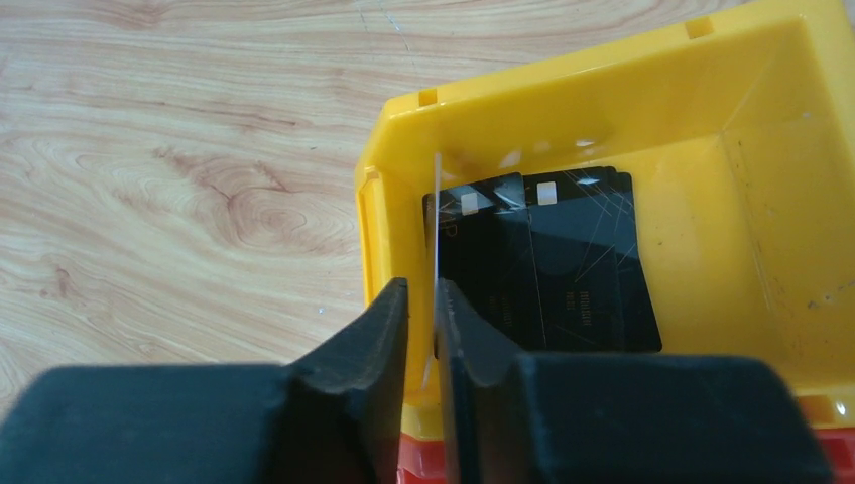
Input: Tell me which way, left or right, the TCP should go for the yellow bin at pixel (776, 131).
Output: right
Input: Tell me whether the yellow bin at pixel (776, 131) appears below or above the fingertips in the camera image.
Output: above
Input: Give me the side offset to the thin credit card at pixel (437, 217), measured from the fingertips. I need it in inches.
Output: right by 0.5
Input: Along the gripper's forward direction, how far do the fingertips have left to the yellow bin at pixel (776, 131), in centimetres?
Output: 4.3
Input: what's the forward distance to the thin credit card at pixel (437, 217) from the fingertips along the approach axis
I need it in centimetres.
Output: 6.6
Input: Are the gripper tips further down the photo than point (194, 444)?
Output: no
